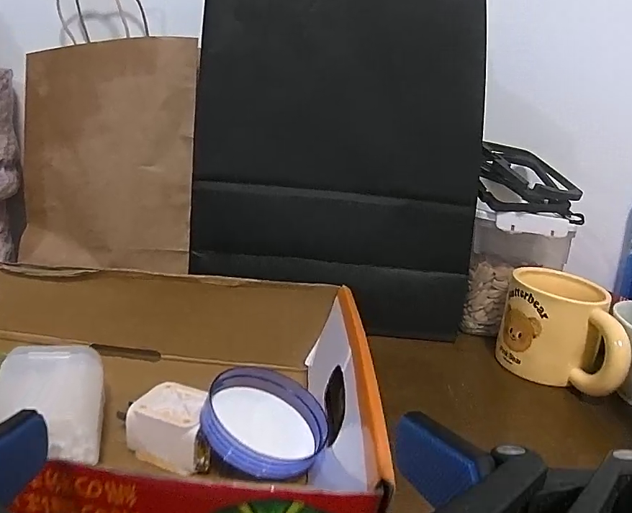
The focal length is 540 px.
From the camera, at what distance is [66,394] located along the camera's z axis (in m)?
0.26

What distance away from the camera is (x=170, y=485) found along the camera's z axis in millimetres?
166

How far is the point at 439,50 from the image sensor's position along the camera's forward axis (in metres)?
0.44

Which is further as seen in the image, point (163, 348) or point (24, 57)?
point (24, 57)

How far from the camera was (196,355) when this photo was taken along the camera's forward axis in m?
0.40

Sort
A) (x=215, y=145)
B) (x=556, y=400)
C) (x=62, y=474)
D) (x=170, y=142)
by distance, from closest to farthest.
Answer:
(x=62, y=474)
(x=556, y=400)
(x=215, y=145)
(x=170, y=142)

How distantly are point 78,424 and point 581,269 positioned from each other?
1.925 ft

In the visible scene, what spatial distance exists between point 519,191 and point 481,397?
7.59 inches

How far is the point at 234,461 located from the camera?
246 millimetres

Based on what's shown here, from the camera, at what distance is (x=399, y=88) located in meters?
0.45

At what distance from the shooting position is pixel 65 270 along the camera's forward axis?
15.08 inches

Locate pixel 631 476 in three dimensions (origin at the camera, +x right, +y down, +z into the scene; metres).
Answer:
(0.059, 0.037, 0.078)

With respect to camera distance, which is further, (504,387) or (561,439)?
(504,387)

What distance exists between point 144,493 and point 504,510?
138 millimetres

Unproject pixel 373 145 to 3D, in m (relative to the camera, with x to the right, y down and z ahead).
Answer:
(0.051, -0.096, 0.461)

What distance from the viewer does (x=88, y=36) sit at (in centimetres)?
53.8

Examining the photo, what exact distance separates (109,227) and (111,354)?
0.556ft

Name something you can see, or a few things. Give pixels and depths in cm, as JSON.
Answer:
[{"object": "white plug adapter", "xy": [167, 425], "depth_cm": 26.1}, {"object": "frosted plastic container", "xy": [55, 396], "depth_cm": 26.0}, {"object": "yellow bear mug", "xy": [553, 337], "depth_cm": 41.0}, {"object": "blue-rimmed round lid", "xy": [268, 425], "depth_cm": 26.7}]
